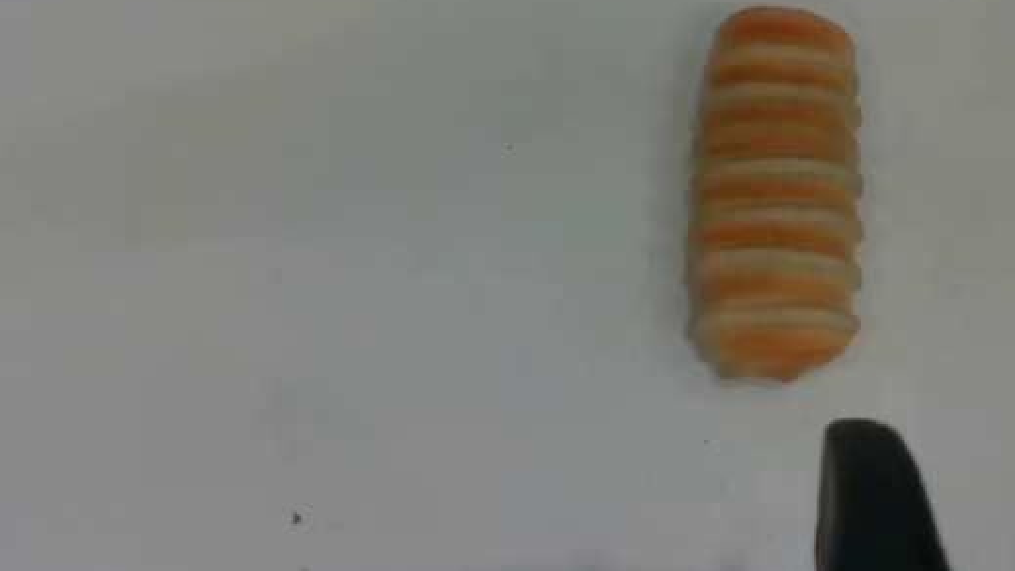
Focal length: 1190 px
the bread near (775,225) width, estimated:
2.5 inches
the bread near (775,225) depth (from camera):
17.5 inches
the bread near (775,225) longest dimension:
5.8 inches
